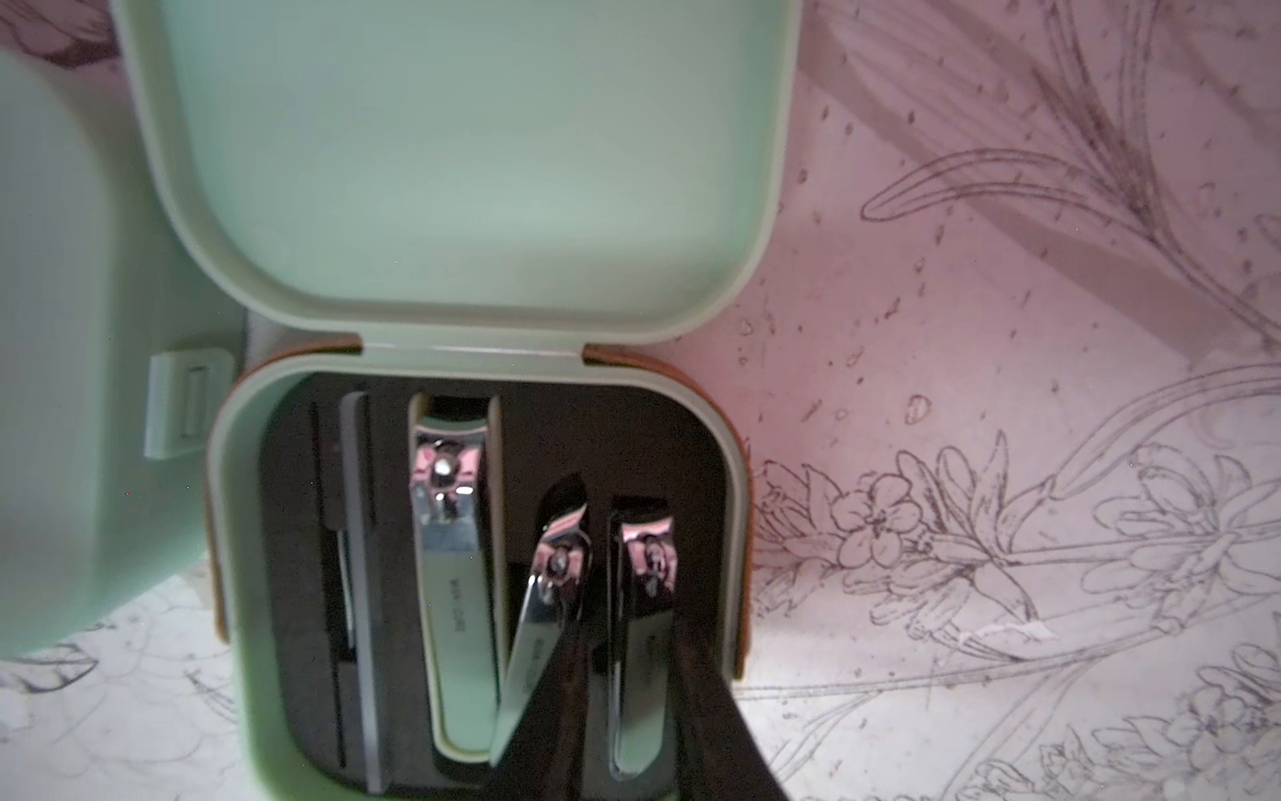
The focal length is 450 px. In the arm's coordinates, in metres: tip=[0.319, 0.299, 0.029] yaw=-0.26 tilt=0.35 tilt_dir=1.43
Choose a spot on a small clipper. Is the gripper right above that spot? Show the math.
Small clipper: pixel (642, 549)
Going straight down, the gripper lands at: (634, 643)
Gap right in the picture ~ 0.002 m
Gap up in the picture ~ 0.020 m
Picture right, in the arm's axes = (cos(yaw), sin(yaw)) = (cos(-0.26), sin(-0.26)) = (0.966, -0.257)
Picture up, in the arm's axes = (-sin(yaw), cos(yaw)) = (0.257, 0.966)
Move = gap right * picture right + gap up * picture up = 0.002 * (0.966, -0.257) + 0.020 * (0.257, 0.966) = (0.007, 0.019) m
Target = tip + move = (0.319, 0.299) + (0.007, 0.019) = (0.326, 0.318) m
Length of the move = sqrt(0.007**2 + 0.019**2) = 0.02025 m
Lined up (within 0.02 m)? 0.02025 >= 0.02, so no
